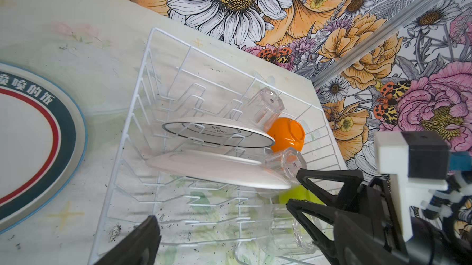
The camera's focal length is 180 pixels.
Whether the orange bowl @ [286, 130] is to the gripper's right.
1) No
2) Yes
2

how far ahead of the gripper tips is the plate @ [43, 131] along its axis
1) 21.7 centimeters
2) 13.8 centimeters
2

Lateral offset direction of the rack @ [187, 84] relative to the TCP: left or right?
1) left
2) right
1

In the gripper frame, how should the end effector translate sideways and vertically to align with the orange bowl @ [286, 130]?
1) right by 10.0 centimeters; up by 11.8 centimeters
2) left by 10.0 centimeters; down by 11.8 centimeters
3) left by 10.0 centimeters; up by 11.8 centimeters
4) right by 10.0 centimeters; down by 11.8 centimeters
4

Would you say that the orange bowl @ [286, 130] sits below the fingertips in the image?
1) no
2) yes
1

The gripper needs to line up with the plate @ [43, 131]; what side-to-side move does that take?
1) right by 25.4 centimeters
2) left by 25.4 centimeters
2

